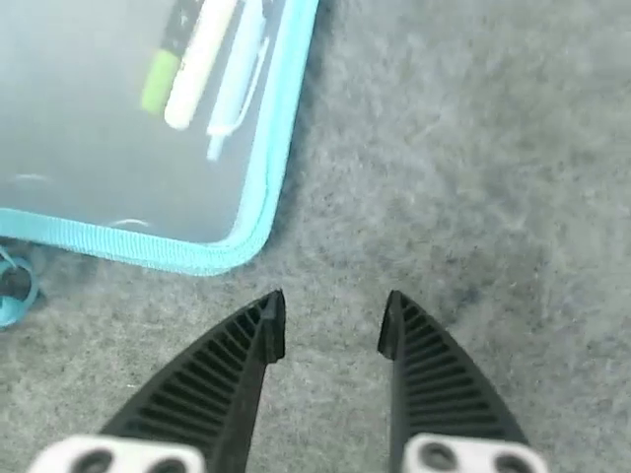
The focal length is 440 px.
<question>Depth to the spot at pixel (577, 174), please. In centimeters, please.</question>
<answer>22.1 centimeters.</answer>
<question>I'd like the distance from the camera to the spot at pixel (162, 371). In centimeters, please.</question>
<answer>9.4 centimeters.</answer>
<question>Measure the spot at pixel (131, 298) to the spot at pixel (577, 174), straight line. In centimeters, please.</question>
<answer>21.8 centimeters.</answer>
<question>Along the viewing direction, how far away is the spot at pixel (478, 221)? In centimeters, please.</question>
<answer>21.4 centimeters.</answer>
